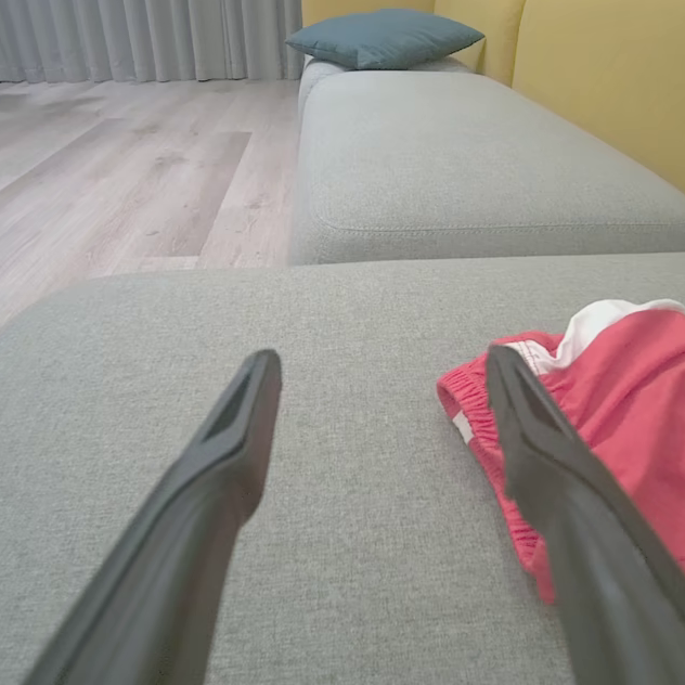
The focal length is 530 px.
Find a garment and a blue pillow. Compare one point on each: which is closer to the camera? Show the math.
Garment: pixel (662, 401), depth ≈ 22.6 cm
Blue pillow: pixel (392, 38), depth ≈ 158.5 cm
Depths: 22.6 < 158.5
Answer: garment
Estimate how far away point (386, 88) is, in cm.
123.9
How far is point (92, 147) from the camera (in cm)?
206.9
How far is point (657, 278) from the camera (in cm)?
45.0
